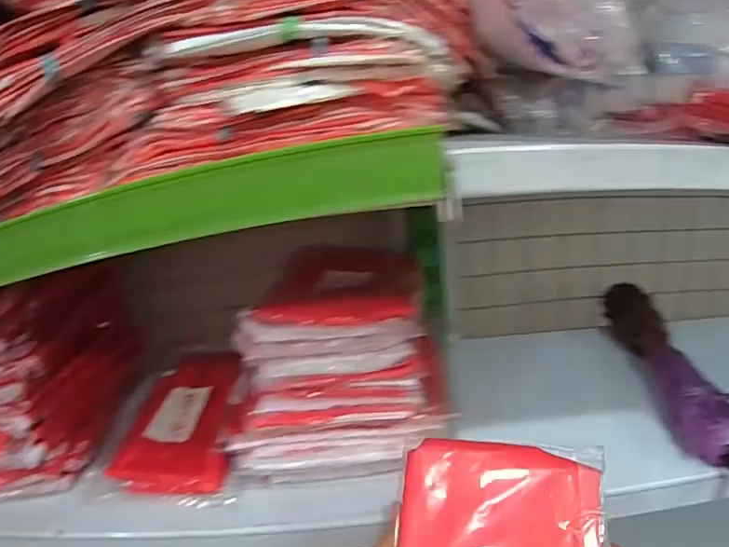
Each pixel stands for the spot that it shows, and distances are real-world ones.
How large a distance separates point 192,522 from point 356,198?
347 mm

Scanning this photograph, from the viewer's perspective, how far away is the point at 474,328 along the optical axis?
0.796 m

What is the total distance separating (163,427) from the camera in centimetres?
60.0

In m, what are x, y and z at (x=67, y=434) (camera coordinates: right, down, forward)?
(-0.353, 0.168, 0.584)

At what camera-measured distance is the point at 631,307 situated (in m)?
0.699

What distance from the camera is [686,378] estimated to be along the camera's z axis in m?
0.530

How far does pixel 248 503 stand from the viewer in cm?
51.5

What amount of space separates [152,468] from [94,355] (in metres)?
0.185

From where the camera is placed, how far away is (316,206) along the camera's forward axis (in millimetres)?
372

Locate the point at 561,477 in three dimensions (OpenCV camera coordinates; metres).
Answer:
(0.140, 0.144, 0.374)

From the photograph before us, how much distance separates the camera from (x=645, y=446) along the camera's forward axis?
49.4 cm

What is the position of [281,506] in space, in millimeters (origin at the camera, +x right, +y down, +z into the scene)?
(-84, 218, 514)

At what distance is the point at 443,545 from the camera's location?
0.351 meters

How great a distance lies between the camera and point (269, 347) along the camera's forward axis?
1.670 ft
